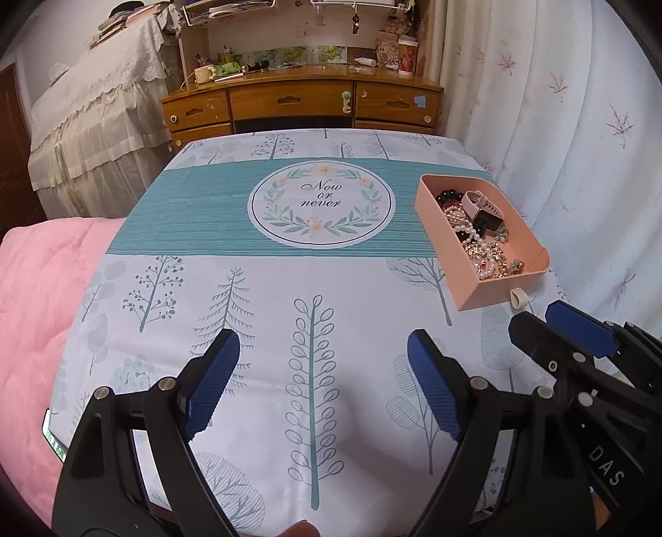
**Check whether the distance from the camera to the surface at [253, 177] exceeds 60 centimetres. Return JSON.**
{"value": false}

